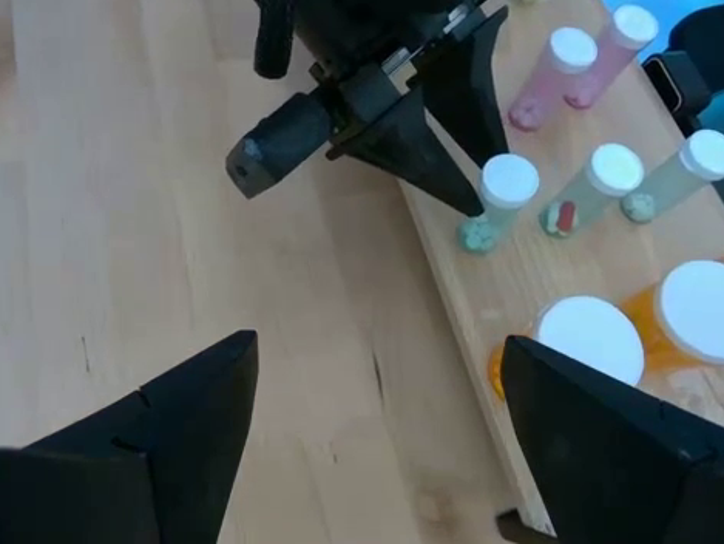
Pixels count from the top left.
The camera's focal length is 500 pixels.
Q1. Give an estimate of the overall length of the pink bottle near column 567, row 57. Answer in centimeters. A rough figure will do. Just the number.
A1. 6

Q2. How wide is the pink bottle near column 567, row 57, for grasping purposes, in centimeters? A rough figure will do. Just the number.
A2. 2

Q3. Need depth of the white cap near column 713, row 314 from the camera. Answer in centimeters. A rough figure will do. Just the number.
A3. 21

